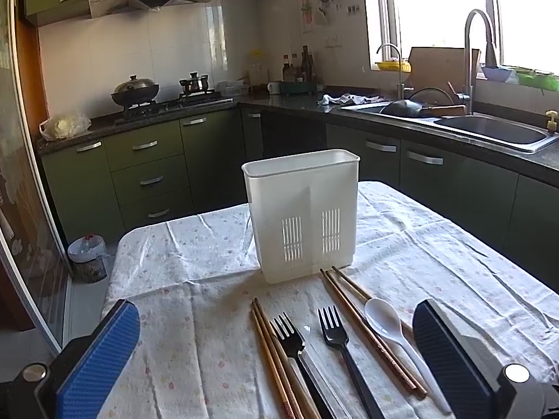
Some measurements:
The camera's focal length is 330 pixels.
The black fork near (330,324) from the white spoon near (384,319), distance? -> 64 millimetres
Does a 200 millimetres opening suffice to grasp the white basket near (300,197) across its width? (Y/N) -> Y
